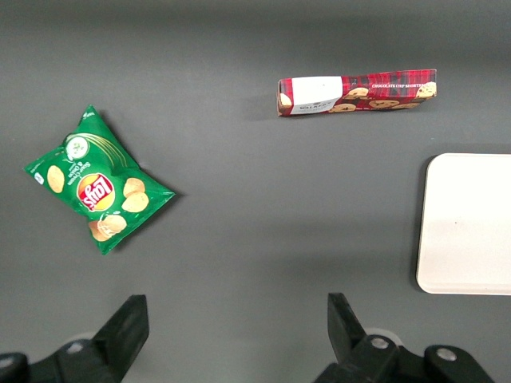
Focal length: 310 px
(1) Where does the red cookie box located at [389, 91] sit laterally compared with the fingertips?
[A] 0.210m to the right
[B] 0.210m to the left
Solution: A
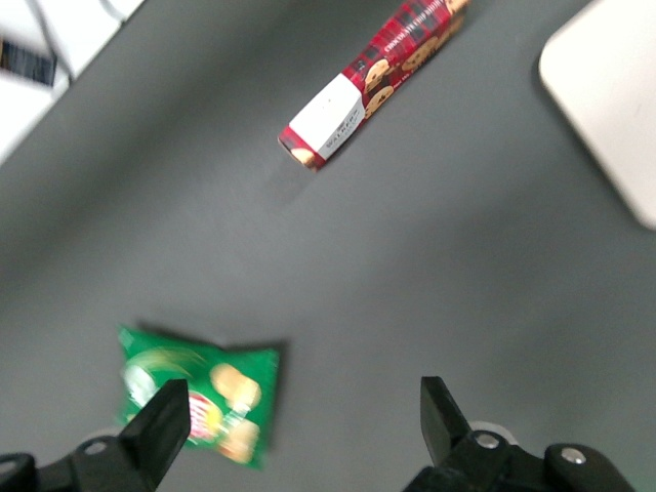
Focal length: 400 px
(2) Where does the red cookie box located at [422, 25] sit laterally compared with the fingertips?
[A] 0.102m to the right
[B] 0.102m to the left
Solution: A
